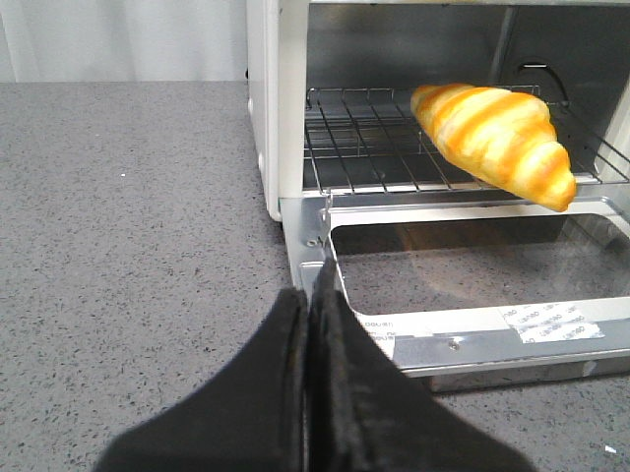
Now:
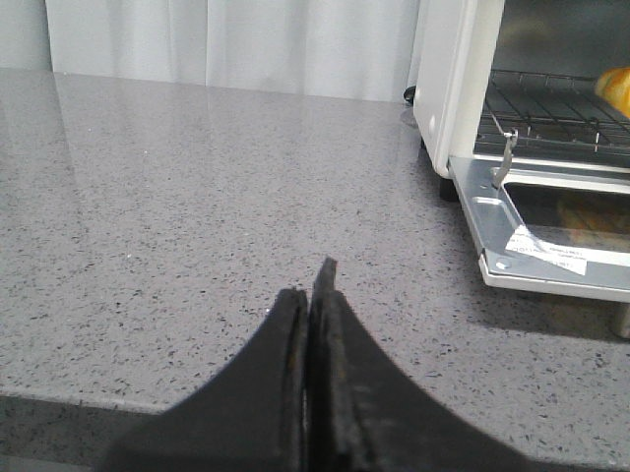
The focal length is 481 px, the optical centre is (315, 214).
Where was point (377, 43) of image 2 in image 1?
[208, 20]
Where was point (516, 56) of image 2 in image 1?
[345, 43]
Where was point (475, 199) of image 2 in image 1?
[301, 264]
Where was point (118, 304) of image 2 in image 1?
out of view
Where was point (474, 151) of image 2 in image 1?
[304, 187]
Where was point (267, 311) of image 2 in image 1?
[95, 455]
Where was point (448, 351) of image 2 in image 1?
hidden
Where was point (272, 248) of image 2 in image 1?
[100, 352]
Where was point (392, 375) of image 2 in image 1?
on the gripper
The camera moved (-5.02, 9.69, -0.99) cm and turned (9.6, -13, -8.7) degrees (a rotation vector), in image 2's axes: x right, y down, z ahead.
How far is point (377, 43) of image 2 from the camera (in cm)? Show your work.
In image 1: (208, 20)
Lens distortion: small
Without the rotation = (208, 20) rotated by (-9.6, 13, 8.7) degrees = (344, 106)
Parallax in y = 106 − 43 = 63 px
Pixels from centre = 106 − 214 = -108 px
Depth = (focal length × move down − pixels from centre × move ahead) / parallax = (481 × 9.69 − (-108) × (-0.99)) / 63 = (4660.89 − 106.92) / 63 = 4553.97 / 63 = 72.3 cm
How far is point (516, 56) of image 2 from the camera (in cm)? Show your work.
In image 1: (345, 43)
Lens distortion: small
Without the rotation = (345, 43) rotated by (-9.6, 13, 8.7) degrees = (474, 139)
Parallax in y = 139 − 56 = 83 px
Pixels from centre = 139 − 214 = -75 px
Depth = (focal length × move down − pixels from centre × move ahead) / parallax = (481 × 9.69 − (-75) × (-0.99)) / 83 = (4660.89 − 74.25) / 83 = 4586.64 / 83 = 55.3 cm
